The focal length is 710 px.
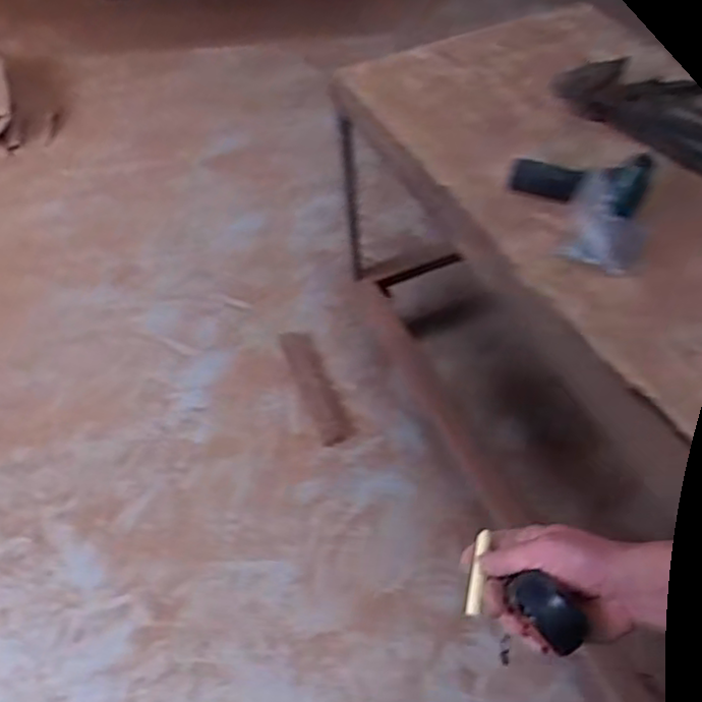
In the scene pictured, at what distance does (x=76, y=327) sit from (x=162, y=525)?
72.1 centimetres

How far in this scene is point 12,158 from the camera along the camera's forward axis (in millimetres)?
2478

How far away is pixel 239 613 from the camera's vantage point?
1438 millimetres

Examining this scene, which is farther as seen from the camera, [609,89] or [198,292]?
[198,292]

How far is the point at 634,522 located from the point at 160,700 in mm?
981

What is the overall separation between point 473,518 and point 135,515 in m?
0.74

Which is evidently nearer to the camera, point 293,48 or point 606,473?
point 606,473

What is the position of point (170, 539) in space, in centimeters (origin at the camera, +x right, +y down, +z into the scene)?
(-39.1, 40.8, 153.1)

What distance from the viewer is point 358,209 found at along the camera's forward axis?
2.21 m

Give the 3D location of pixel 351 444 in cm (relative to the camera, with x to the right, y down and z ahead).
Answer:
(0.1, 22.1, 167.6)

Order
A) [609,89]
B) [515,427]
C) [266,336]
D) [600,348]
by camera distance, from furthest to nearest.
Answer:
[266,336], [515,427], [609,89], [600,348]

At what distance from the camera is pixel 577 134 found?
118.9 centimetres

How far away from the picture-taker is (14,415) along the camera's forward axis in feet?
5.71

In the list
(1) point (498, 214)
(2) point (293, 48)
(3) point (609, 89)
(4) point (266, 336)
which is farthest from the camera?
(2) point (293, 48)

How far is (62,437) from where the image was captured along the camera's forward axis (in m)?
1.71

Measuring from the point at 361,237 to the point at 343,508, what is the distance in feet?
2.64

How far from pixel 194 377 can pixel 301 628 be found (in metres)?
0.70

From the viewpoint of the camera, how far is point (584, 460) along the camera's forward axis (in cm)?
148.3

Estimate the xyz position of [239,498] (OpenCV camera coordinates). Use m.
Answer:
(-0.253, 0.333, 1.604)

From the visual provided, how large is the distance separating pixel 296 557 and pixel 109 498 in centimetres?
45.3

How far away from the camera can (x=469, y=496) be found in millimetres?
1544

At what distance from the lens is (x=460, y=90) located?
1.30 meters

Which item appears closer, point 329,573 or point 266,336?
point 329,573
